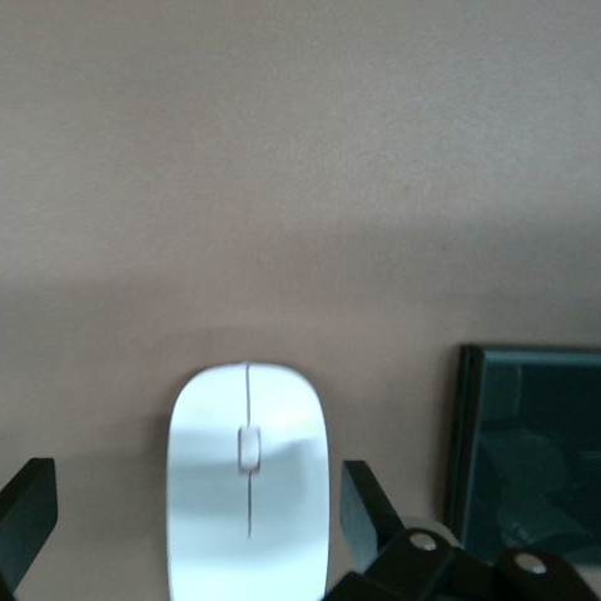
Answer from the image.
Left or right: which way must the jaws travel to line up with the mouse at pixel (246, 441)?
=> Right
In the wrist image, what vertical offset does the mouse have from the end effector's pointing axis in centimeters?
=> Up: 1.6 cm
